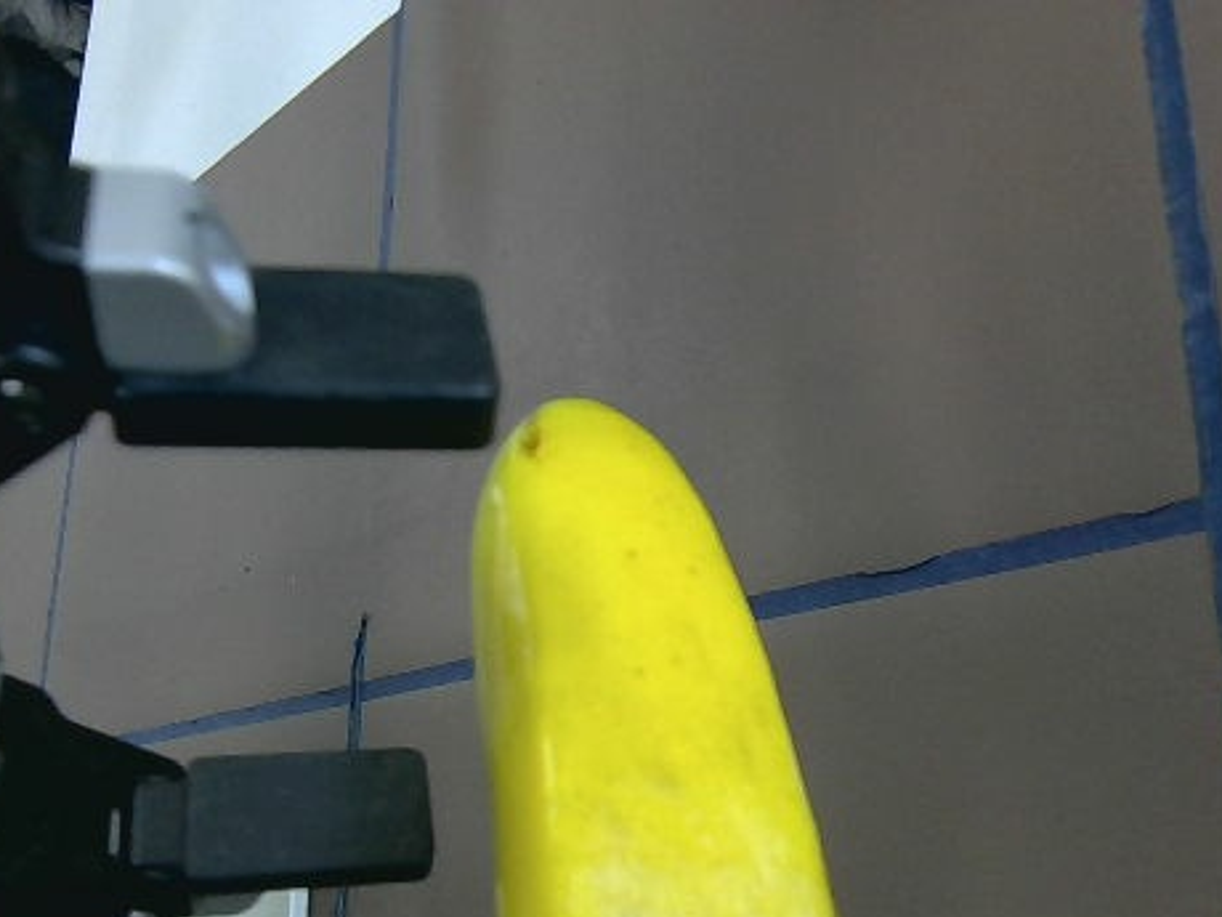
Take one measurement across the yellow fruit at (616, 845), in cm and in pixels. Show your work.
True size ≈ 3.4 cm
Edges: (497, 854), (815, 831)
Size in the image = √((815 - 497)² + (854 - 831)²) = 319 px
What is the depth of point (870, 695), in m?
0.40
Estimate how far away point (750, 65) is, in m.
0.49
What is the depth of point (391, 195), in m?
0.67
